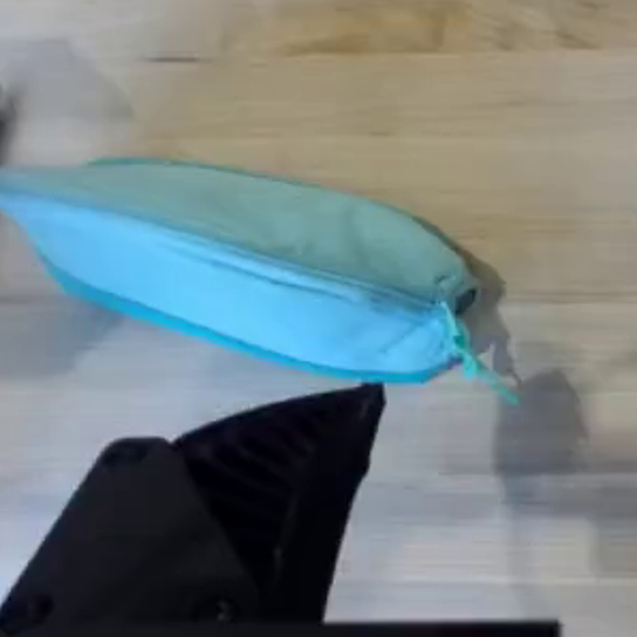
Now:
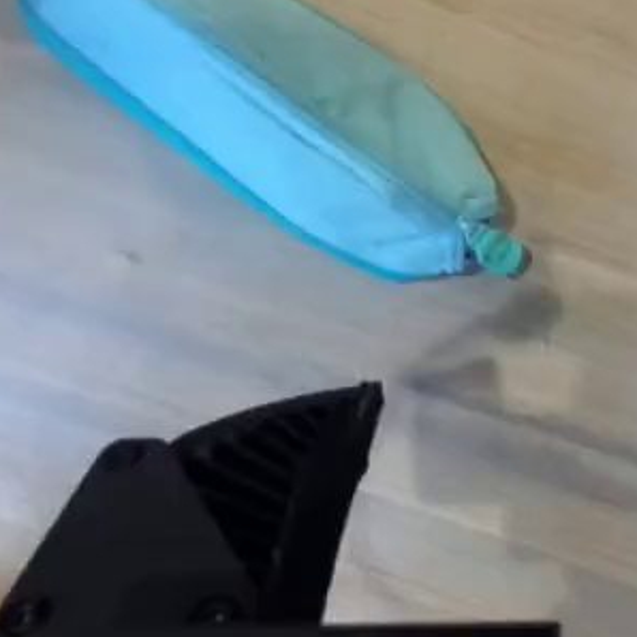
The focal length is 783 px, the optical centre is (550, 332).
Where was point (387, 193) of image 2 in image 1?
[366, 300]
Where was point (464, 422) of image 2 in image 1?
[521, 485]
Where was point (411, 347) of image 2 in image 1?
[450, 434]
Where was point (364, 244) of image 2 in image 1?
[370, 355]
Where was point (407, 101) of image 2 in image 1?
[363, 221]
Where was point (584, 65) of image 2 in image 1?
[515, 135]
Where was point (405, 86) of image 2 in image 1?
[359, 210]
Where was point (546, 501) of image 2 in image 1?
[621, 534]
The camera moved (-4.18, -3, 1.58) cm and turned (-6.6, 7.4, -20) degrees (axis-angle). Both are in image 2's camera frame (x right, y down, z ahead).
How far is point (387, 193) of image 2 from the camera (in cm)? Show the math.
In image 1: (366, 300)
Lens distortion: small
Without the rotation = (366, 300) rotated by (6.6, -7.4, 20) degrees = (293, 125)
Disparity in x = 293 − 387 = -94 px
Pixels from centre = 293 − 550 = -257 px
Depth = (focal length × move right − pixels from centre × move ahead) / disparity = (783 × (-4.18) − (-257) × 1.58) / (-94) = (-3272.94 − (-406.06)) / (-94) = -2866.88 / (-94) = 30.5 cm
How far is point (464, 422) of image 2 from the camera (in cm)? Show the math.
In image 1: (521, 485)
Lens distortion: small
Without the rotation = (521, 485) rotated by (6.6, -7.4, 20) degrees = (386, 360)
Disparity in x = 386 − 464 = -78 px
Pixels from centre = 386 − 550 = -164 px
Depth = (focal length × move right − pixels from centre × move ahead) / disparity = (783 × (-4.18) − (-164) × 1.58) / (-78) = (-3272.94 − (-259.12)) / (-78) = -3013.82 / (-78) = 38.6 cm
